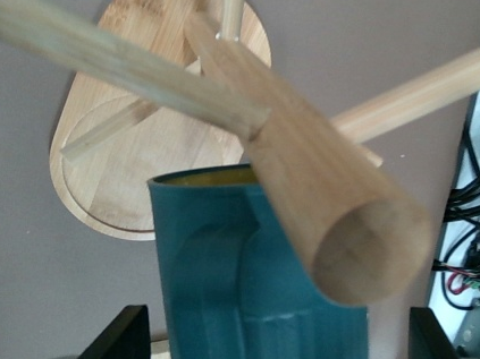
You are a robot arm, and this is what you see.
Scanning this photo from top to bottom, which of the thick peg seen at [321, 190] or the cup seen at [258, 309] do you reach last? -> the cup
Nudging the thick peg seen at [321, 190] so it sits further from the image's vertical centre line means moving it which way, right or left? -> right
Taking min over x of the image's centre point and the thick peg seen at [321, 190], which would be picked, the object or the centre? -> the centre
